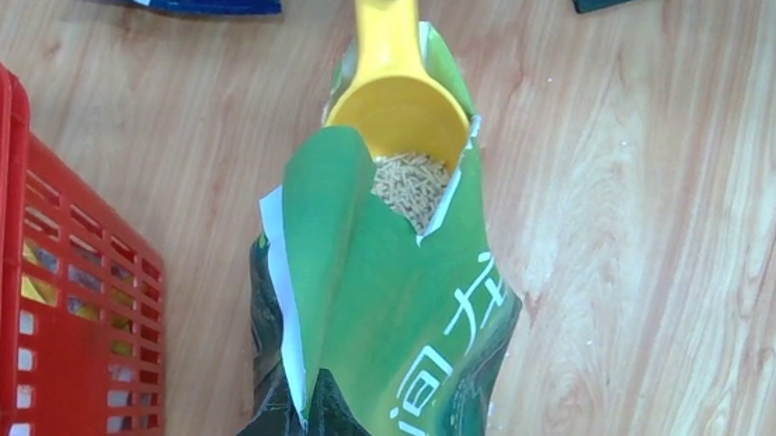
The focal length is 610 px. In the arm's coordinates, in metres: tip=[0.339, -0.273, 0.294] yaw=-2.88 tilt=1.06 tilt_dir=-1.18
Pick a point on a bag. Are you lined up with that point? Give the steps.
Bag: at (385, 303)
Where the gripper would land if lowered vertically: (396, 398)
Gap right in the picture ≈ 0.017 m
Gap up in the picture ≈ 0.023 m
Picture right, in the arm's axes = (cos(yaw), sin(yaw)) = (cos(-2.88), sin(-2.88)) = (-0.966, -0.259)
Picture up, in the arm's axes = (-sin(yaw), cos(yaw)) = (0.259, -0.966)
Move = gap right * picture right + gap up * picture up = 0.017 * (-0.966, -0.259) + 0.023 * (0.259, -0.966) = (-0.010, -0.027) m
Goal = tip + move = (0.339, -0.273) + (-0.010, -0.027) = (0.329, -0.300) m
Distance to move = sqrt((-0.010)^2 + (-0.027)^2) = 0.029 m
Lined up (within 0.02 m)? 0.029 >= 0.02, so no
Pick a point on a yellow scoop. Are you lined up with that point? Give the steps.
Yellow scoop: at (406, 115)
Where the gripper would land if lowered vertically: (396, 398)
Gap right in the picture ≈ 0.022 m
Gap up in the picture ≈ 0.098 m
Picture right, in the arm's axes = (cos(yaw), sin(yaw)) = (cos(-2.88), sin(-2.88)) = (-0.966, -0.259)
Picture up, in the arm's axes = (-sin(yaw), cos(yaw)) = (0.259, -0.966)
Move = gap right * picture right + gap up * picture up = 0.022 * (-0.966, -0.259) + 0.098 * (0.259, -0.966) = (0.004, -0.100) m
Goal = tip + move = (0.339, -0.273) + (0.004, -0.100) = (0.343, -0.373) m
Distance to move = sqrt(0.004^2 + (-0.100)^2) = 0.100 m
Lined up (within 0.02 m)? 0.100 >= 0.02, so no
